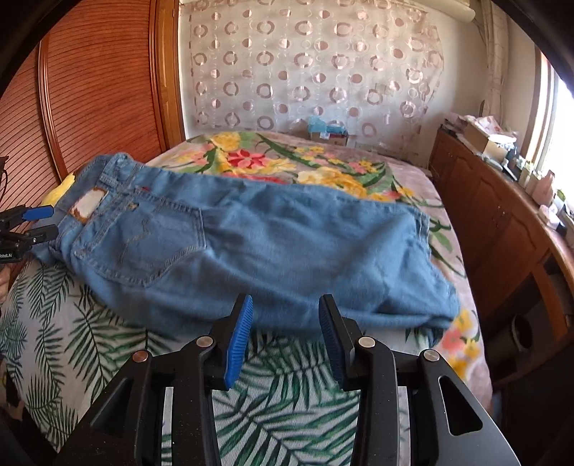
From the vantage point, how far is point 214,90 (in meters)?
1.694

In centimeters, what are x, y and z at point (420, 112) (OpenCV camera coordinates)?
(115.6, -116.4, 141.7)

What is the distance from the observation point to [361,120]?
1649 millimetres

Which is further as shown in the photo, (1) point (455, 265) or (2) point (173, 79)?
(2) point (173, 79)

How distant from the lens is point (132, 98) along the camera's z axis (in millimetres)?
797

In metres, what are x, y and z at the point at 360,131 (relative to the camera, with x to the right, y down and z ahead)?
(0.669, -1.031, 1.707)

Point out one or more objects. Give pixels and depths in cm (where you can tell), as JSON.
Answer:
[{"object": "bed", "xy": [108, 341]}, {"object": "floral blanket", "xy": [251, 158], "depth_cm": 111.7}]

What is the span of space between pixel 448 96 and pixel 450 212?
1.038m

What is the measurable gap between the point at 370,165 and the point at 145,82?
1360mm

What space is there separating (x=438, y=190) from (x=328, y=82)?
4.167 feet

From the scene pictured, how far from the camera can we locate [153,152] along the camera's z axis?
1110 millimetres

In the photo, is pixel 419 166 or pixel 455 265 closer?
pixel 455 265

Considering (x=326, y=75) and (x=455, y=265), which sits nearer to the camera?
(x=455, y=265)

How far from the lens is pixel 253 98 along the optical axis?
1.712 metres

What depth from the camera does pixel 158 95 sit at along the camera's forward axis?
0.965 m

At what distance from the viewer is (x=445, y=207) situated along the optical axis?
55.91 inches

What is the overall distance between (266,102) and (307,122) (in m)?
0.413

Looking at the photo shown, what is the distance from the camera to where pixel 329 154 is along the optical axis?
123.3 cm
